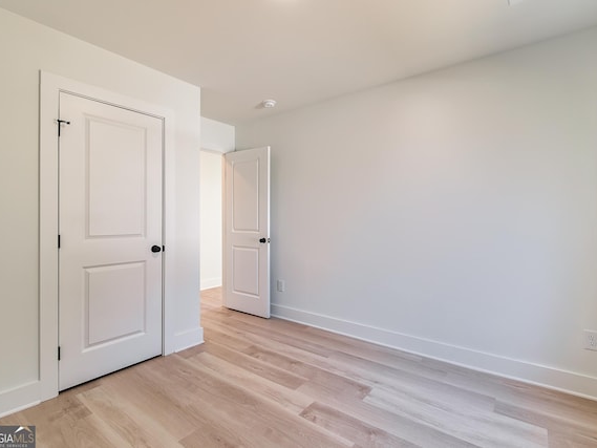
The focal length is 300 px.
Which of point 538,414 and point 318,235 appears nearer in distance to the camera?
point 538,414

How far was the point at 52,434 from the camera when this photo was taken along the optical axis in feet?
5.57

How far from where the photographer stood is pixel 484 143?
238 centimetres

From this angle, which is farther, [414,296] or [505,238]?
[414,296]

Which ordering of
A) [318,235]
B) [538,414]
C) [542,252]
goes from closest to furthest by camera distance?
[538,414], [542,252], [318,235]

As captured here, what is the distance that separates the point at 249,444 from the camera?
1.62m

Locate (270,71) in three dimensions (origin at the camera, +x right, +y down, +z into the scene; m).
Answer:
(-0.25, -1.36, 2.66)

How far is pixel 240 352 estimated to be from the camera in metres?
2.76

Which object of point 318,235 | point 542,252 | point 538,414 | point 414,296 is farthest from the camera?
point 318,235

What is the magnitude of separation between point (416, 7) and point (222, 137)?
112 inches

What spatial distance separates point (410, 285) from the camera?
2.76 metres

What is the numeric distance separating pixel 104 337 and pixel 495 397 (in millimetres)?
2904

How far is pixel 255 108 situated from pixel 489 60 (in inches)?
92.6

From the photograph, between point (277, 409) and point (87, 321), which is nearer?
point (277, 409)

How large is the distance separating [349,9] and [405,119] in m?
1.19

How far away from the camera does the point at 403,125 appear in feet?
9.13

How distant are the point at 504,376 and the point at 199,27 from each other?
11.2ft

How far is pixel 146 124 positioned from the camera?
2574mm

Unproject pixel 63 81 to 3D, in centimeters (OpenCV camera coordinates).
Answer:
(-165, -100, 212)

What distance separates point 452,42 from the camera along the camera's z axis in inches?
85.7

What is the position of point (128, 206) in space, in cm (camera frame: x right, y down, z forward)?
(-139, -15, 247)

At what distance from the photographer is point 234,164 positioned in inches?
158

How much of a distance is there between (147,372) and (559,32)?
397cm
